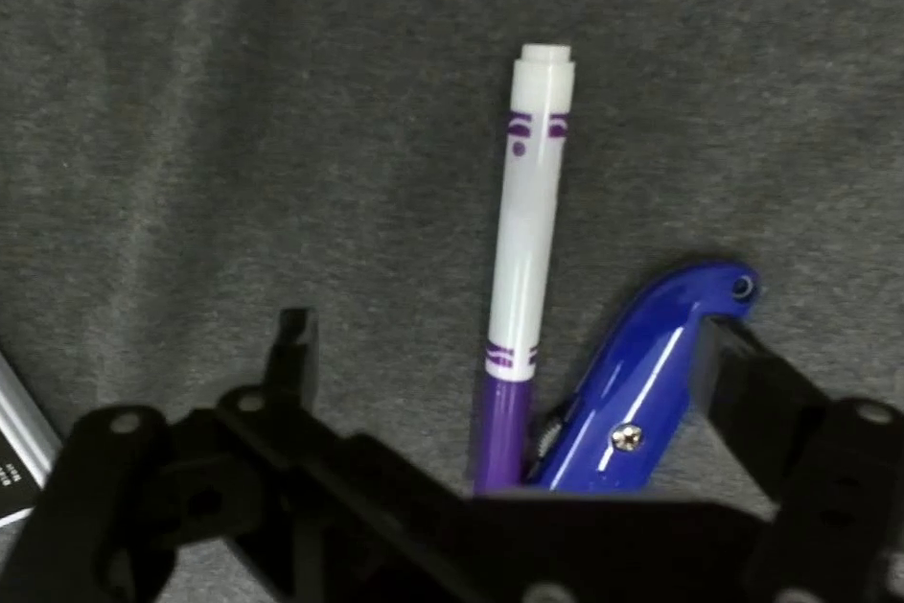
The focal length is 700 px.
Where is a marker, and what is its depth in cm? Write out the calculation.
Location: (544, 64)
Edge pixels: (494, 266), (547, 272)
Apparent span = √((547 − 494)² + (272 − 266)²) = 53 px
Actual span ≈ 1.5 cm
Depth = focal length × actual span ÷ apparent span = 700 × 1.5 ÷ 53 = 19.8 cm
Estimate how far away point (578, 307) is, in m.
0.214
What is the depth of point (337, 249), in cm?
21.1
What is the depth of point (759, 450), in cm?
13.4
